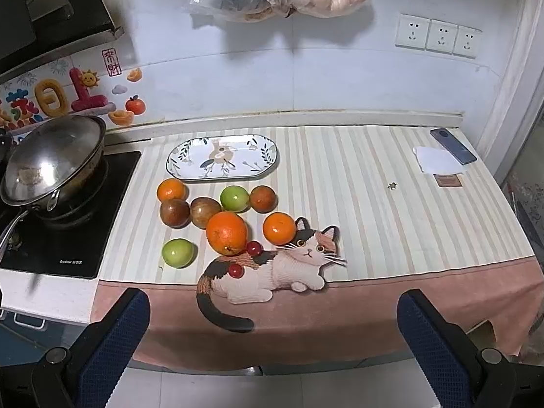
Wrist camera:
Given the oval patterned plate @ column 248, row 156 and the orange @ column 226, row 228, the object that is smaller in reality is the orange.
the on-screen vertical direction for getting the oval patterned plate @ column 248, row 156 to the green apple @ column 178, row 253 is down
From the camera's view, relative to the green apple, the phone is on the right.
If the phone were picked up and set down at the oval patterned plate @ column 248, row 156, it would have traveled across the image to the left.
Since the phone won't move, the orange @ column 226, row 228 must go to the right in the image to meet it.
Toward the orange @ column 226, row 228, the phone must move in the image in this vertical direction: down.
